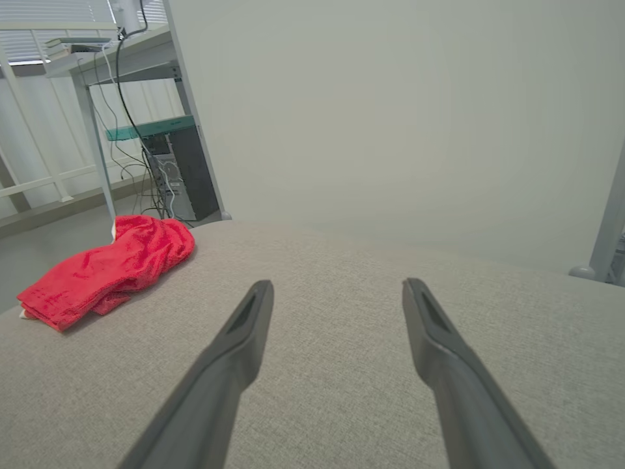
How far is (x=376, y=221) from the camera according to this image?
0.746m

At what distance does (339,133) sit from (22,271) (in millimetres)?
1719

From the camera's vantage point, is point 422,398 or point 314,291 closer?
point 422,398

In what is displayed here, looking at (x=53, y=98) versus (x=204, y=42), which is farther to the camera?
(x=53, y=98)

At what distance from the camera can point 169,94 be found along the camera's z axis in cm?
267.5

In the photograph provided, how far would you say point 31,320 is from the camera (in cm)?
37.1

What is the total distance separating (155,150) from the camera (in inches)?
66.92

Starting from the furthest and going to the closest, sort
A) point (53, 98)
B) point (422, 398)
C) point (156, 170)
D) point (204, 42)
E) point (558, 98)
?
point (53, 98)
point (156, 170)
point (204, 42)
point (558, 98)
point (422, 398)

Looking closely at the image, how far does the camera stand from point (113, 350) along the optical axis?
11.43 inches

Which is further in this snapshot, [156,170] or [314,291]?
[156,170]

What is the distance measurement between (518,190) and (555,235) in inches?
4.05

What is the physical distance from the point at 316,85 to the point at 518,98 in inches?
15.33

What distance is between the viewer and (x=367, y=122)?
666 millimetres

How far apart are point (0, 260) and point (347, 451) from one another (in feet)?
7.553

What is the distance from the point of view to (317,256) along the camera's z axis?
1.334 feet

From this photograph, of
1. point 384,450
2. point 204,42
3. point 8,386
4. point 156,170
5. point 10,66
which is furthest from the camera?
point 10,66

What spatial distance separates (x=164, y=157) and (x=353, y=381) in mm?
1730

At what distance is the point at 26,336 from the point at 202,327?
0.209m

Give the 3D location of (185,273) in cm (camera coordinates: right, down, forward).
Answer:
(-15.8, 4.9, 40.9)

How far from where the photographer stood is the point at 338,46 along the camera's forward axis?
0.643 m

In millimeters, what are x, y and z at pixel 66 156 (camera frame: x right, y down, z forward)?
(-1688, -536, 2326)

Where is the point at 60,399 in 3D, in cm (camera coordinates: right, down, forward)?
(-19.8, 13.0, 24.9)

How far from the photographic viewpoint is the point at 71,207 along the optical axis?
2326 millimetres
